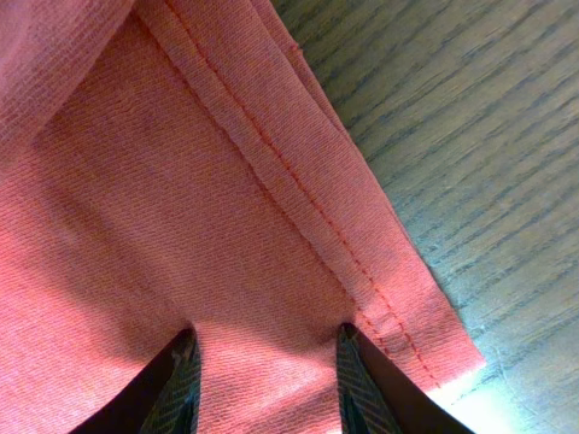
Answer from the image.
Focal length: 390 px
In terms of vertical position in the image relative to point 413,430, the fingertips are further up.
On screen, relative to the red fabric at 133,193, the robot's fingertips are lower.
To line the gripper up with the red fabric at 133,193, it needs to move 0.03 m left.
